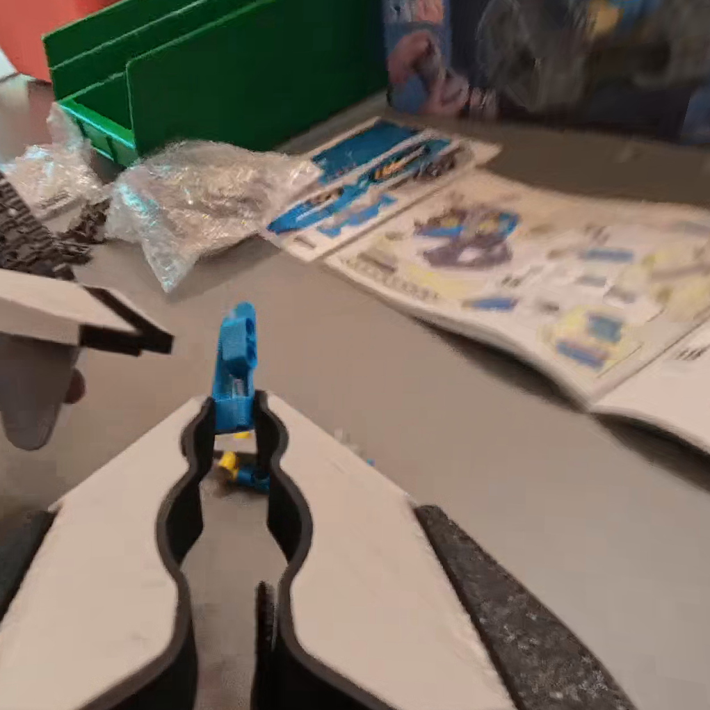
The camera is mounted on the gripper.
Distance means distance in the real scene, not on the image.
The distance of the point at x=693, y=480 from the point at x=97, y=652 is about 9 in.
distance from the point at x=71, y=229 to the point at x=34, y=379 is roughly 12 in
The camera depth at the point at x=34, y=379 is 7 in.
Measured from the camera, the point at x=564, y=574 is 8 in away.
The real-world distance between the point at x=537, y=478 and the point at x=709, y=220 is approximately 7 in.
Of the two, the point at x=71, y=229 and the point at x=709, y=220, the farther is the point at x=71, y=229.
The camera depth at the point at x=693, y=480 is 9 in.
The point at x=537, y=478 is at a depth of 9 in.
